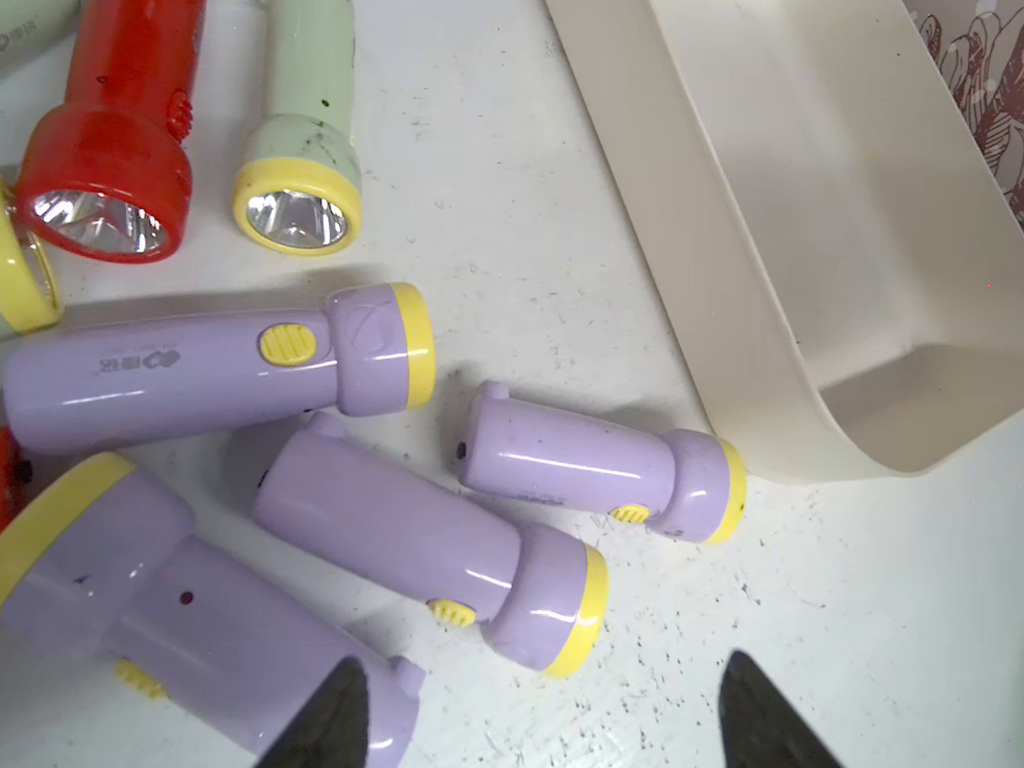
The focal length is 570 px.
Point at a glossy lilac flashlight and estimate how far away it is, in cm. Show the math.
Position in the image: (520, 581)
Edges: (276, 458), (599, 628)
Span in pixels = sqrt((599 - 276)^2 + (628 - 458)^2) = 365 px
Actual span ≈ 11.9 cm
Distance from the camera = focal length * actual span / span in pixels = 570 * 11.9 / 365 = 18.6 cm
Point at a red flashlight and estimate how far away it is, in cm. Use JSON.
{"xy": [102, 190], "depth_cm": 17.2}
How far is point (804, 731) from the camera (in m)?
0.075
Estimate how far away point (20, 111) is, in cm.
20.8
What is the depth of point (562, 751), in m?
0.221
